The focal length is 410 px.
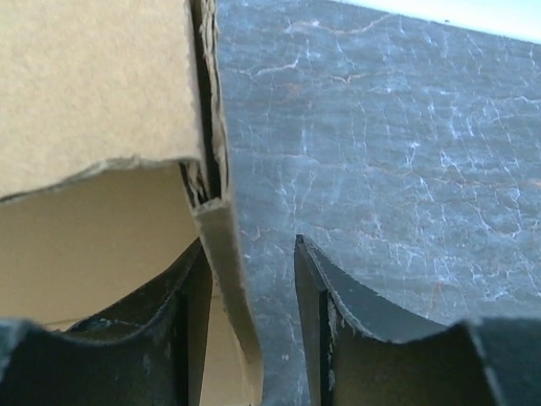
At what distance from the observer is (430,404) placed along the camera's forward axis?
0.04m

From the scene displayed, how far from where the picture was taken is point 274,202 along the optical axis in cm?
26.9

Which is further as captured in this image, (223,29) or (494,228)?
(223,29)

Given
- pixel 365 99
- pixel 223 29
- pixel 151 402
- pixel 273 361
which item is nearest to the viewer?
pixel 151 402

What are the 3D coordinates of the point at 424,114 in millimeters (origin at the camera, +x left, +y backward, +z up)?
(-118, -315, 68)

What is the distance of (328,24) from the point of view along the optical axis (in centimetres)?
37.8

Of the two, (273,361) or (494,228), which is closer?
(273,361)

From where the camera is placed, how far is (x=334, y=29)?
0.37 meters

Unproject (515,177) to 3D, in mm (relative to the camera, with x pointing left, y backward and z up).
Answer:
(-168, -283, 18)

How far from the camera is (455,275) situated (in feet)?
0.80

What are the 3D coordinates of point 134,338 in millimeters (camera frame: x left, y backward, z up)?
(22, -65, -22)

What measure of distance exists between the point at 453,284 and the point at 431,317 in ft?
0.09

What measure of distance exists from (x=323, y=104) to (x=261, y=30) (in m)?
0.11

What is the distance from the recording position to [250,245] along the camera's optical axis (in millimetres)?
251

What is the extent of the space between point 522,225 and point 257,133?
0.19 m

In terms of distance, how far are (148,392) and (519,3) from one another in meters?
0.45

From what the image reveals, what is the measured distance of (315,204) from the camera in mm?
269

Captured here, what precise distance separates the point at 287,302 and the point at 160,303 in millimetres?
152

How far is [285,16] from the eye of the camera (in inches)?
15.14

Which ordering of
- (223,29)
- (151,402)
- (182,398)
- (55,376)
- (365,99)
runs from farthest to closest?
(223,29) > (365,99) > (182,398) > (151,402) > (55,376)

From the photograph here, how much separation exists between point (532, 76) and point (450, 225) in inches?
6.97

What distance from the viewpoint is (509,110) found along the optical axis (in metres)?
0.32

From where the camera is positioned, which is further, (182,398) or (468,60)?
(468,60)
